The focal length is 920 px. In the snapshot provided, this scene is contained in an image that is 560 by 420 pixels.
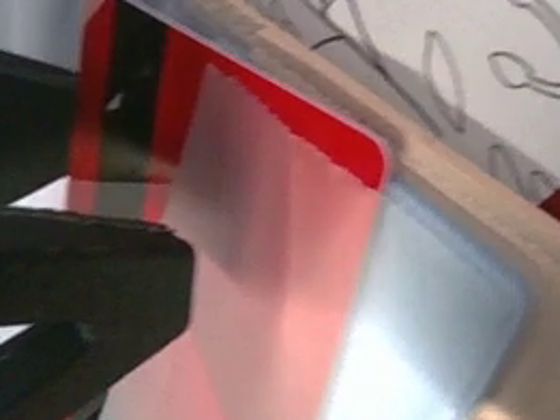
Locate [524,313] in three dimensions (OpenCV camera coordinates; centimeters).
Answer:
(2.7, 1.1, 10.0)

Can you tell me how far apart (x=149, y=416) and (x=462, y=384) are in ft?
0.222

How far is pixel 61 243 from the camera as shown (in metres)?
0.100

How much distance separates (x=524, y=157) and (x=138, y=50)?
0.057 m

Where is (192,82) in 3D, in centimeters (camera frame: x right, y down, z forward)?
(-1.2, -1.7, 12.3)

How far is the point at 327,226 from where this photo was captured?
11.5 centimetres

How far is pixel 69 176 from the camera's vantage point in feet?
0.470

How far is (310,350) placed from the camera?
0.124m

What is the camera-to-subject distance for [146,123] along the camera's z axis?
13.0 centimetres

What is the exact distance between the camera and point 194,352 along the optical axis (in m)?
0.142

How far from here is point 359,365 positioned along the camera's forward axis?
0.118 metres

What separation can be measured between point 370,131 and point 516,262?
0.91 inches

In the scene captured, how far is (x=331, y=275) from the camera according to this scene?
0.383 ft

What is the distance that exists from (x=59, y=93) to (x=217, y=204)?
3.0 centimetres

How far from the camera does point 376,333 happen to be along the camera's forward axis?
11.5cm

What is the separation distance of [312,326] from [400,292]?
0.016 meters

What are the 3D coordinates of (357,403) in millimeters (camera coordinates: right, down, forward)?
(10, 25, 121)
